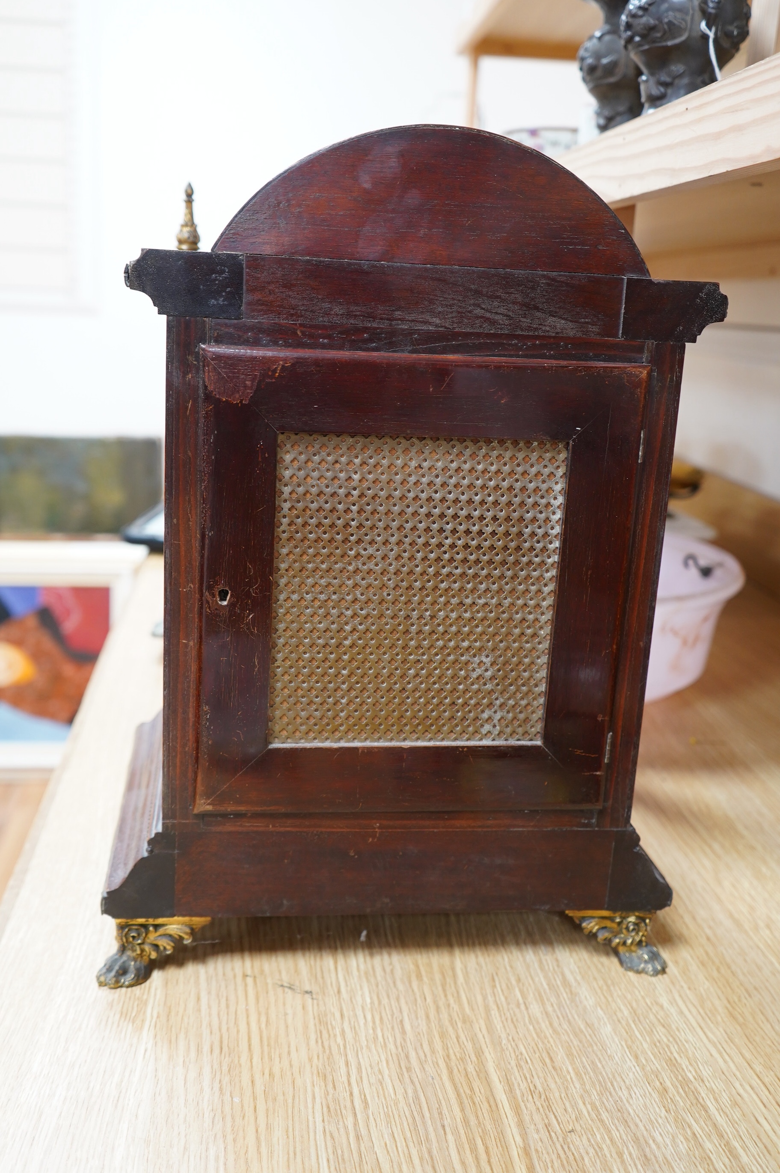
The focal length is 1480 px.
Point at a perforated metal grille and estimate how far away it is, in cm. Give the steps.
Location: (413, 586)
Edges: (364, 741), (460, 441)
Size in the image = sqrt((460 - 364)^2 + (741 - 441)^2) = 315 px
Physical size ≈ 15.1 cm
Distance = focal length * physical size / size in the image = 1480 * 15.1 / 315 = 70.9 cm
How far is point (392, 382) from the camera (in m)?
0.67
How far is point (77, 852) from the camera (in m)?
0.82
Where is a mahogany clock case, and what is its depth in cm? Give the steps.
Location: (461, 520)
Edges: (361, 907), (461, 133)
Size in the image = sqrt((461 - 361)^2 + (907 - 133)^2) = 780 px
Physical size ≈ 36.9 cm
Distance = focal length * physical size / size in the image = 1480 * 36.9 / 780 = 70.0 cm
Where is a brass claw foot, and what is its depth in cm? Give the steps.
Location: (144, 948)
Edges: (97, 980), (208, 916)
Size in the image = sqrt((208 - 97)^2 + (980 - 916)^2) = 128 px
Physical size ≈ 6.1 cm
Distance = focal length * physical size / size in the image = 1480 * 6.1 / 128 = 70.5 cm
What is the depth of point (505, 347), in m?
0.68
